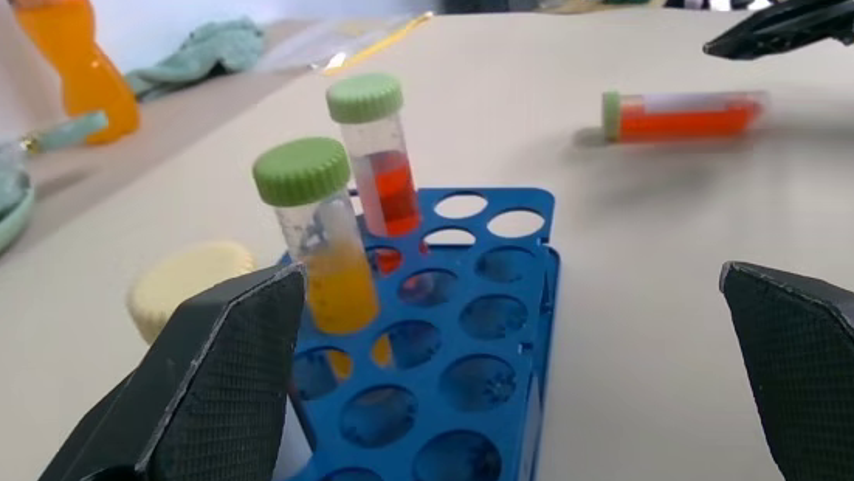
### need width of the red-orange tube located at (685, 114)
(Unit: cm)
3.3 cm or so.

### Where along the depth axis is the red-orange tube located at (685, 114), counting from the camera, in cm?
The red-orange tube located at (685, 114) sits about 42.6 cm away.

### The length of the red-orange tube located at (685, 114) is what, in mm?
107 mm or so.

